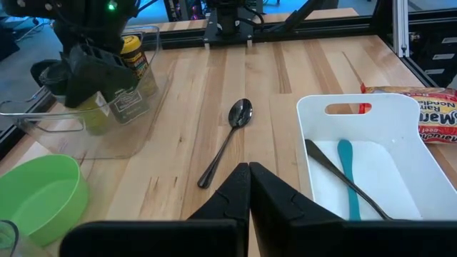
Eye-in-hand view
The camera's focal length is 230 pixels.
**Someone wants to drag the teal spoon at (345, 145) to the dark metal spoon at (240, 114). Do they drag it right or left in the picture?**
left

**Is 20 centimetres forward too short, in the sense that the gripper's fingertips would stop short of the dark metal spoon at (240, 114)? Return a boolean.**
true

